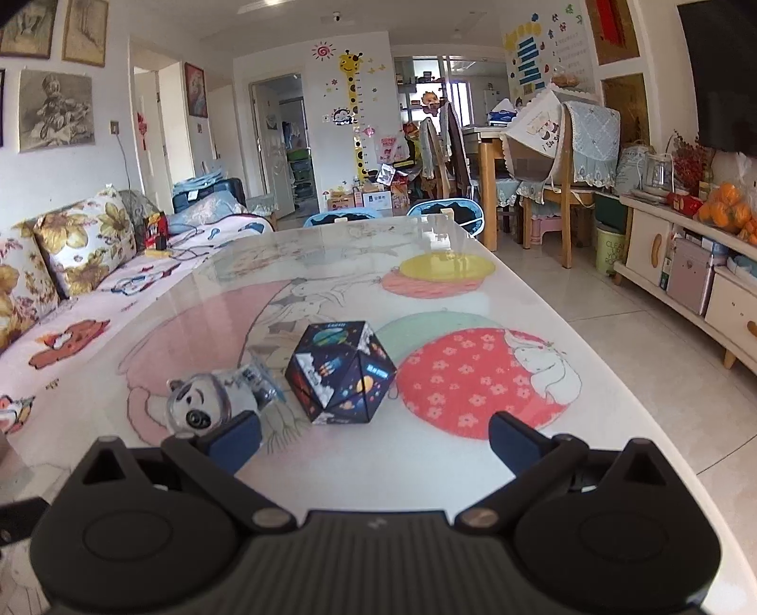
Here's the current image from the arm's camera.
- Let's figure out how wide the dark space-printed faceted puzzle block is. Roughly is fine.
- My estimate is 0.07 m.
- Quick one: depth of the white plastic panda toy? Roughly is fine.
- About 0.17 m.
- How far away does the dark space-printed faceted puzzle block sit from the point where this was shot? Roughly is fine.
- Somewhere near 0.18 m.
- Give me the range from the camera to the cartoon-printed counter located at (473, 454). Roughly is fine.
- Approximately 0.17 m.
